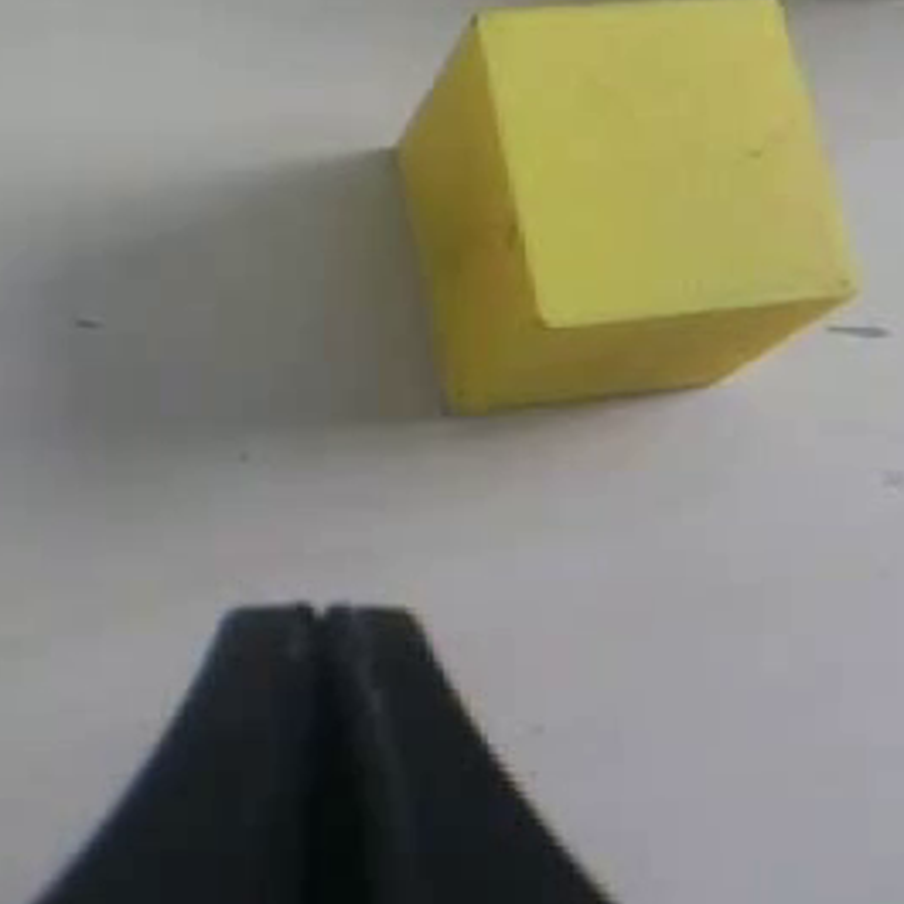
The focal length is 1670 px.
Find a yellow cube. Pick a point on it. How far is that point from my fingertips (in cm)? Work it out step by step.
Where the fingertips would meet: pixel (341, 733), depth ≈ 12.0 cm
Yellow cube: pixel (615, 175), depth ≈ 29.1 cm
Ahead = object depth − fingertip depth = 29.1 − 12.0 = 17.1 cm
Right of the fingertips ≈ 5.0 cm
Down from the fingertips ≈ -5.1 cm
Total distance = √(ahead² + right² + down²) = √(17.1² + 5.0² + (-5.1)²) = 18.5 cm
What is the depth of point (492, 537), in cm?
32.9
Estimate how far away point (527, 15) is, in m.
0.298
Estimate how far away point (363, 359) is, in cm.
33.6
